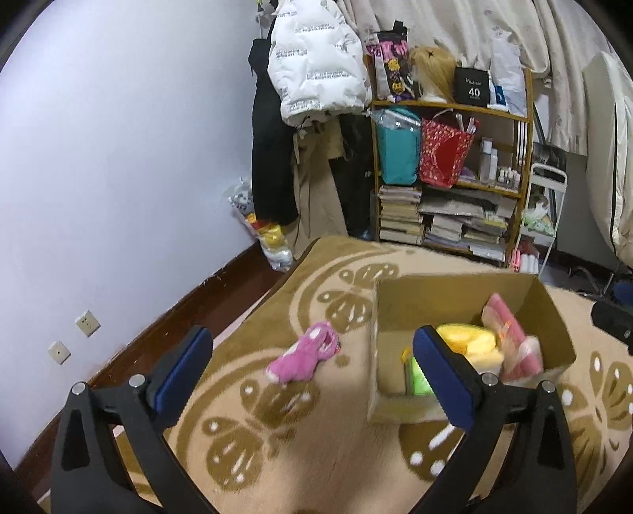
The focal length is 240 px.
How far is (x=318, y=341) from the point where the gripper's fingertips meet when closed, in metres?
0.194

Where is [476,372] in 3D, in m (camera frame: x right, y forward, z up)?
(0.059, 0.067, -0.041)

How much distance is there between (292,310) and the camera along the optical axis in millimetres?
433

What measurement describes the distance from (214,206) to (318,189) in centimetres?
48.6

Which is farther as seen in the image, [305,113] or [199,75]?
[199,75]

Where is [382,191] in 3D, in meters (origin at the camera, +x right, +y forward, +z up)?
(0.304, 1.020, 0.293)

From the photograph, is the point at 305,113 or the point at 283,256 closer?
the point at 305,113

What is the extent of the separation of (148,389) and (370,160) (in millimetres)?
1173

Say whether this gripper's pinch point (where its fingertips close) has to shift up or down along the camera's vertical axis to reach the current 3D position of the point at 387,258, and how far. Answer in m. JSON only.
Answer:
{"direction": "up", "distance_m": 0.034}

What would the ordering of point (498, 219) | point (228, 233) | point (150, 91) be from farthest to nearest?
1. point (228, 233)
2. point (498, 219)
3. point (150, 91)

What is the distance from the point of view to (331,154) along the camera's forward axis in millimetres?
994

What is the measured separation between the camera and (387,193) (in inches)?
39.90

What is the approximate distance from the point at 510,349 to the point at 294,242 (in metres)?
1.038

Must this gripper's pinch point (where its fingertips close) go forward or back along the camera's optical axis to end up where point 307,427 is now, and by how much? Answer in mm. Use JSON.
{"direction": "forward", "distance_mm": 112}

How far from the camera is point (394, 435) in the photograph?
0.217m

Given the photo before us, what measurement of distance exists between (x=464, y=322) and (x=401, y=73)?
0.944 m

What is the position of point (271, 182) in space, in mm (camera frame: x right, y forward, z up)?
(-174, 967, 311)

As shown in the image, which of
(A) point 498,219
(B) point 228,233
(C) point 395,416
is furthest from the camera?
(B) point 228,233

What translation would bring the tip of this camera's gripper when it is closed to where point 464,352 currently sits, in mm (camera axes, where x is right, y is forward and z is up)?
(165, 85, -68)

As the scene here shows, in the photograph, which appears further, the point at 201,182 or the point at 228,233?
the point at 228,233

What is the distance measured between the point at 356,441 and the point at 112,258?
987 mm

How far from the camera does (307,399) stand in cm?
27.6

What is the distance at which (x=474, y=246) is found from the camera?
3.181 feet

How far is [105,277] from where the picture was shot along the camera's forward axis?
696 mm

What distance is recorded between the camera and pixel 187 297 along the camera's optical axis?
1038mm

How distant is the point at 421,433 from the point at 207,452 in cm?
26.8

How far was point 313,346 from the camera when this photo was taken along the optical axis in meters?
0.306
